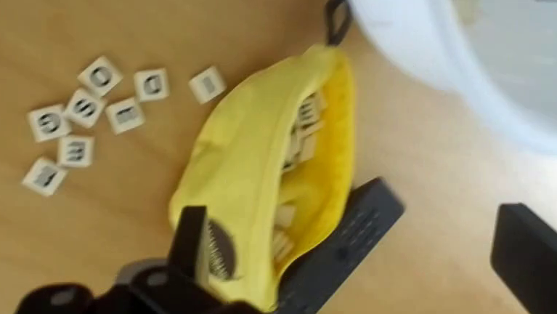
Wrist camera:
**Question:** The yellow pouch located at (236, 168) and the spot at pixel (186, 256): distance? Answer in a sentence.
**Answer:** They're about 21.7 cm apart.

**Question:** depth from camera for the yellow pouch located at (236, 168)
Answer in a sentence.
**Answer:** I'd say 34.3 cm.

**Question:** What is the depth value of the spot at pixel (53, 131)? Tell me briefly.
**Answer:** Looks like 31.4 cm.

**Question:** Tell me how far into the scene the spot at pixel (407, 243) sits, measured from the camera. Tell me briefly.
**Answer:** 47.6 cm from the camera.

